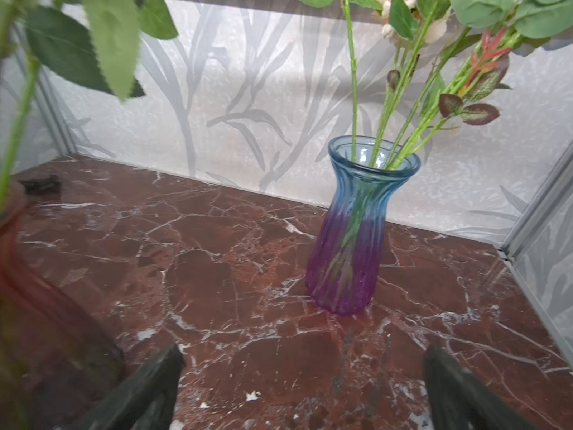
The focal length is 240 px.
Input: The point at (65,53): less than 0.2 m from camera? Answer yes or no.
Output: Yes
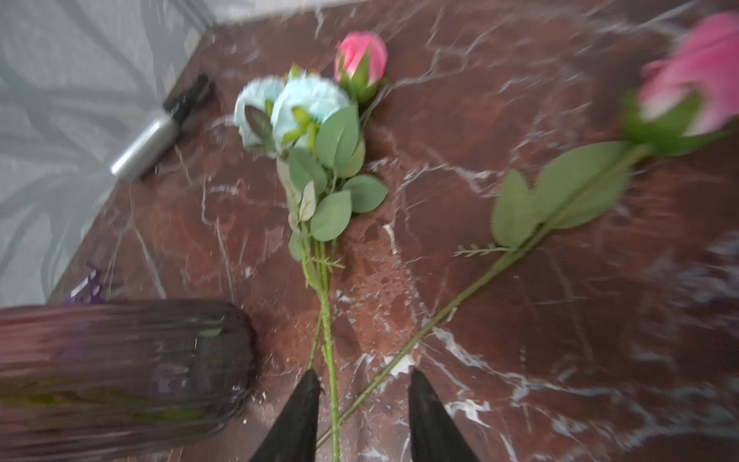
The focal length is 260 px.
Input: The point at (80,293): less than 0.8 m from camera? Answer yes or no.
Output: Yes
